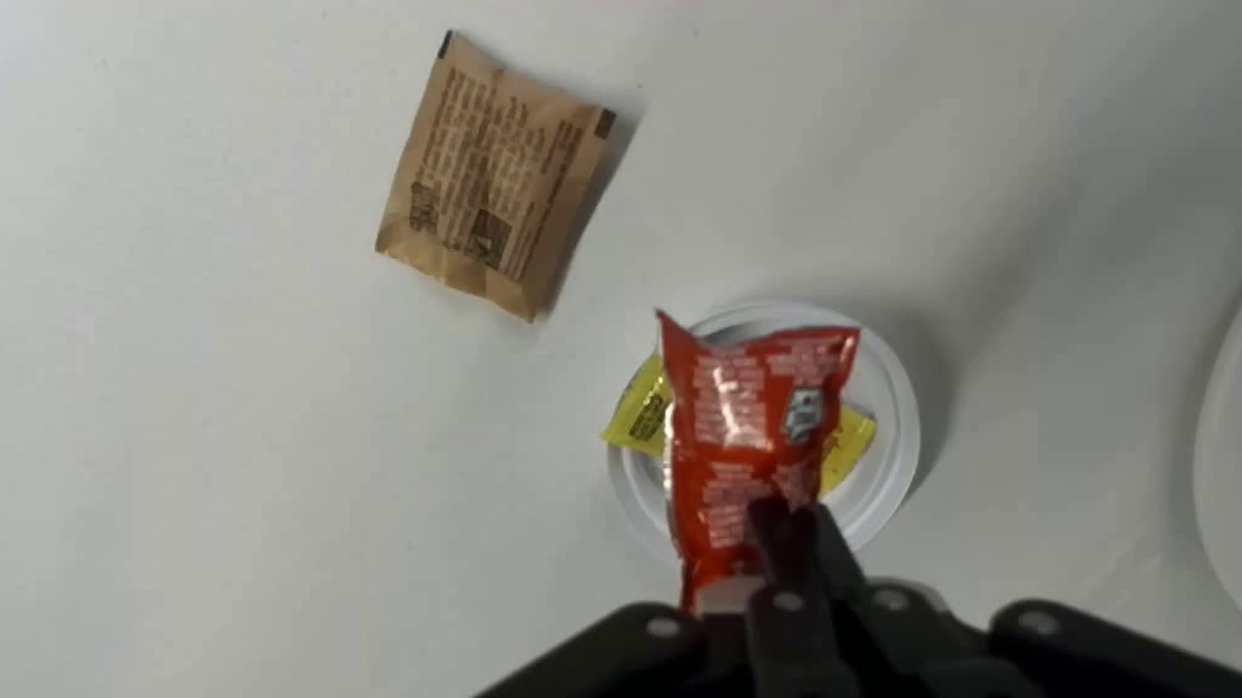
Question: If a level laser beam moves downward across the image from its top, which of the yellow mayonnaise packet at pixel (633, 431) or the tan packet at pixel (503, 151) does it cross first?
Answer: The tan packet

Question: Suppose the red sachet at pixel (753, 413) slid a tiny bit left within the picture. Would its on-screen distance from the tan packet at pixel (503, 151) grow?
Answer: No

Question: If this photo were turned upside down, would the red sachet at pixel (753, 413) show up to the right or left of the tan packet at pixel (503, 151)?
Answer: Left

